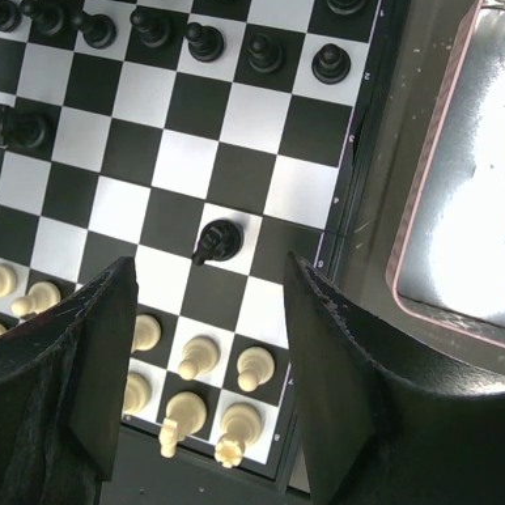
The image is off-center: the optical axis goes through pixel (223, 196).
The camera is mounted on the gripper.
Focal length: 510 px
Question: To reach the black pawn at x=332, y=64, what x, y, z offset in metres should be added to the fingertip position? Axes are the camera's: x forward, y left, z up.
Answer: 0.114, -0.060, 0.088

